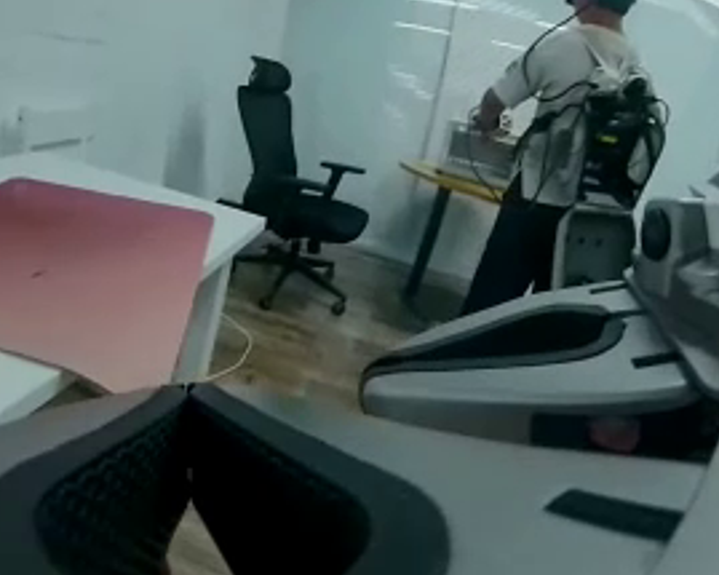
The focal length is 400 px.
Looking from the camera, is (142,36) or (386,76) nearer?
(142,36)

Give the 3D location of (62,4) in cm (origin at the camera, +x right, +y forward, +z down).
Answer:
(-75.9, 71.7, -78.6)

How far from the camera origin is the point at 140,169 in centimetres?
142.3

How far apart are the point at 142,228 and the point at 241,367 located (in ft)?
3.348

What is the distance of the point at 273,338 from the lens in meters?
1.661

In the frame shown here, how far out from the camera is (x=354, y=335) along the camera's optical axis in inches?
75.20

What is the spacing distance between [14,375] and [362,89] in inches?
108.66

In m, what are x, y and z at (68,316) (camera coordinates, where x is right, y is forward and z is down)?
(-0.245, 0.293, 0.038)

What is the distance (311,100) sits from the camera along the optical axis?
102.36 inches

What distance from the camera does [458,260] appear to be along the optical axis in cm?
290.2

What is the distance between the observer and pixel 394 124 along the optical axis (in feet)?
8.826

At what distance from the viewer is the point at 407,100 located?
2630 mm

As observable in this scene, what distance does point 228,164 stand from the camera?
8.372 feet

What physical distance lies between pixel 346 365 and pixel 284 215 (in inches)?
27.35

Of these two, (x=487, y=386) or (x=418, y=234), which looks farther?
(x=418, y=234)

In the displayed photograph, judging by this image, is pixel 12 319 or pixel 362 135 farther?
pixel 362 135

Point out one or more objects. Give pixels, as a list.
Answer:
- person (573, 145)

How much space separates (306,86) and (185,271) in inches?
98.85
